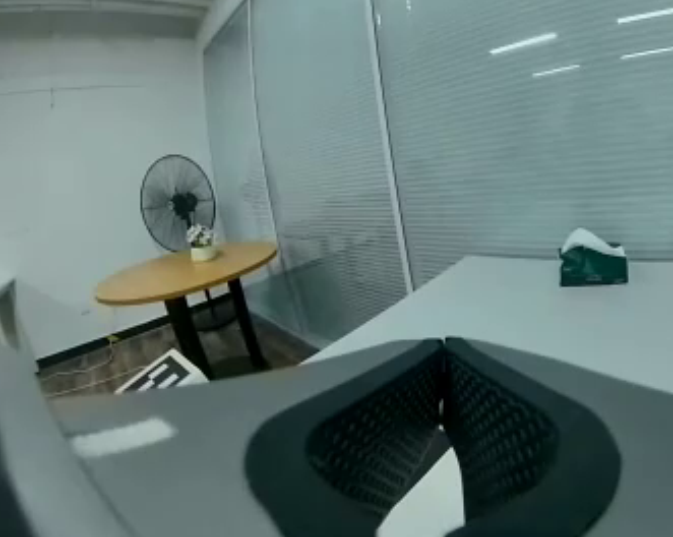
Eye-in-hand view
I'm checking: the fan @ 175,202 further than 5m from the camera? no
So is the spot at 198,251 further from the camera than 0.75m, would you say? yes
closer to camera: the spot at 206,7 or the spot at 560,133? spot at 560,133
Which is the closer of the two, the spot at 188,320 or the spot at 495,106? spot at 495,106
